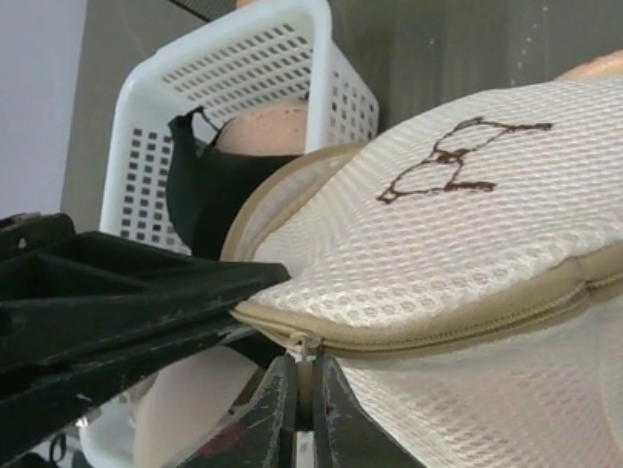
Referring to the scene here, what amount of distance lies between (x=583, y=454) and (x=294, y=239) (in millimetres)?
114

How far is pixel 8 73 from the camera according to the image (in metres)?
0.89

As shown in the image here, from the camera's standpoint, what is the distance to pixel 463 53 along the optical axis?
1.416 feet

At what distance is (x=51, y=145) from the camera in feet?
3.02

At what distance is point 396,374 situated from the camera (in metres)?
0.16

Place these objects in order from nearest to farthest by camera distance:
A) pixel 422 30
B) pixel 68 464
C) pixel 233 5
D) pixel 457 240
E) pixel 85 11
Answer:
pixel 457 240 → pixel 422 30 → pixel 233 5 → pixel 68 464 → pixel 85 11

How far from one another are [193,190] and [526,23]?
245 millimetres

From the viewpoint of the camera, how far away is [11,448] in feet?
0.51

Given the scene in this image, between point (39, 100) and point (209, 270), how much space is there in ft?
2.74

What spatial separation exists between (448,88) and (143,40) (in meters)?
0.48

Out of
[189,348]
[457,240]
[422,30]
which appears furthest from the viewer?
[422,30]

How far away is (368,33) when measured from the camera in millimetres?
502

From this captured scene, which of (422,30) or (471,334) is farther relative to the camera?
(422,30)

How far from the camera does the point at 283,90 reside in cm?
50.2

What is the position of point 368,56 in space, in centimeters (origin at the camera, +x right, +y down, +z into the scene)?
(4.6, -14.2, 49.8)

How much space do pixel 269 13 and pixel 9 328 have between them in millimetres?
322

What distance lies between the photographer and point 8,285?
18.0 centimetres

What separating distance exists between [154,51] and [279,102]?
36.1 centimetres

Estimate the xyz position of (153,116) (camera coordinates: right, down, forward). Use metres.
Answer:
(-0.144, -0.107, 0.564)

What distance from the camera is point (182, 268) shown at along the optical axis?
0.660ft

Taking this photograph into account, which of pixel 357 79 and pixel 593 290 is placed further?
pixel 357 79

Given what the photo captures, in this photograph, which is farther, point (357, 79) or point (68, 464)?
point (68, 464)

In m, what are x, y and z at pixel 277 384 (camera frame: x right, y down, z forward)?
(-0.007, 0.029, 0.116)
